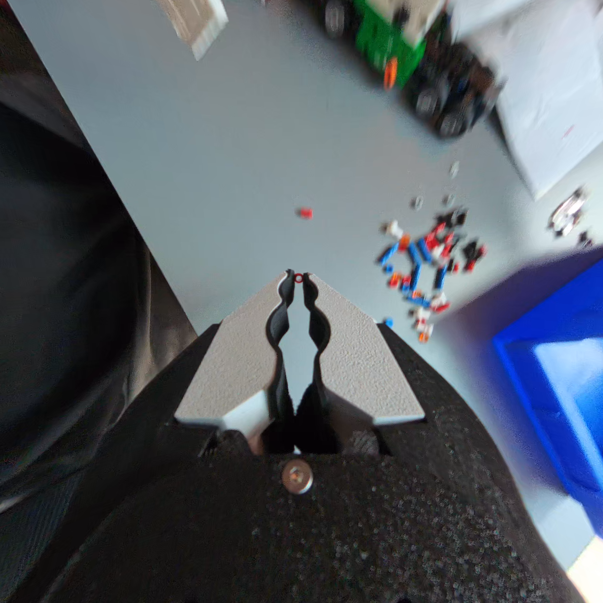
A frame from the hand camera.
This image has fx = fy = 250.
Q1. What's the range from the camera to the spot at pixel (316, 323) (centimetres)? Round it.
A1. 10

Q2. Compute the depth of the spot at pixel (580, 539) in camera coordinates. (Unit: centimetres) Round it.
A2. 26

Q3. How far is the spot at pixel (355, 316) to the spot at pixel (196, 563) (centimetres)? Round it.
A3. 8

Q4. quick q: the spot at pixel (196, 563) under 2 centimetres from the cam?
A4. No.

